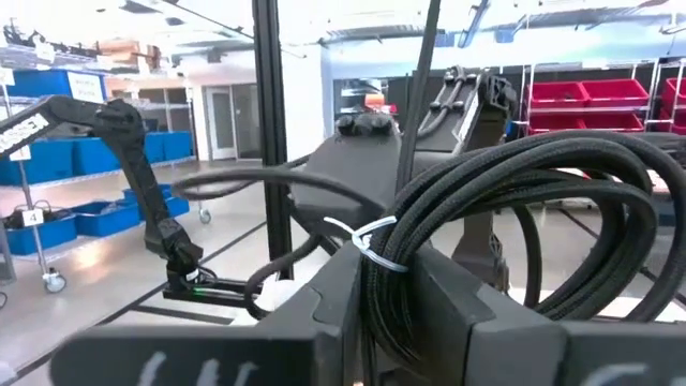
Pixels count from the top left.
> Range to the surface at 219,290?
0.74m
> I want the depth gap: how far behind the surface at 277,100 is the surface at 572,216?
3.32m
> Where along the depth axis is the surface at 630,106, counting from the camera?
3.62m
> Depth reading at the surface at 629,58?
4.14m
> Could you estimate how far the surface at 70,138 is from the camera?
2.56m
